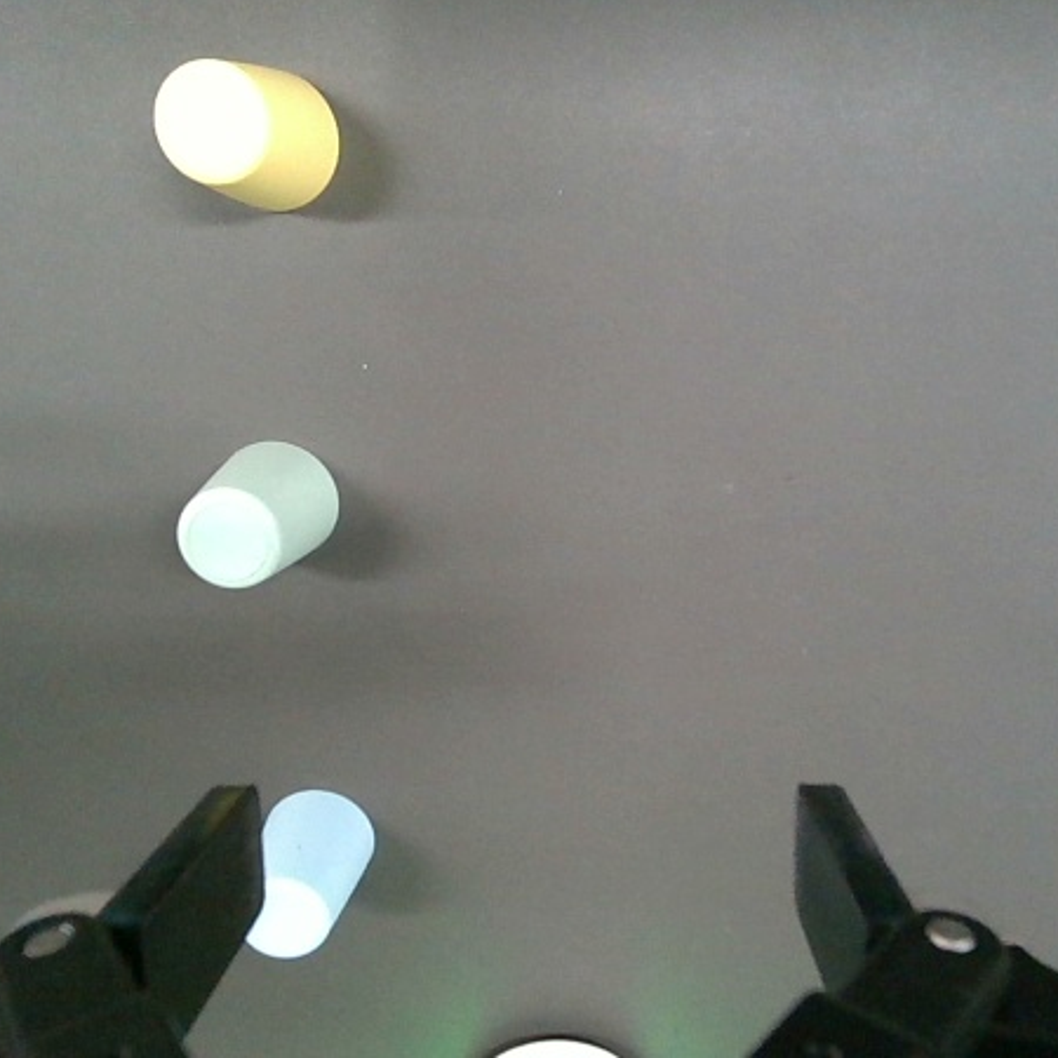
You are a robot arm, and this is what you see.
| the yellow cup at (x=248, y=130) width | 6.3 centimeters |
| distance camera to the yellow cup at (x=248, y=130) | 42.9 centimeters |
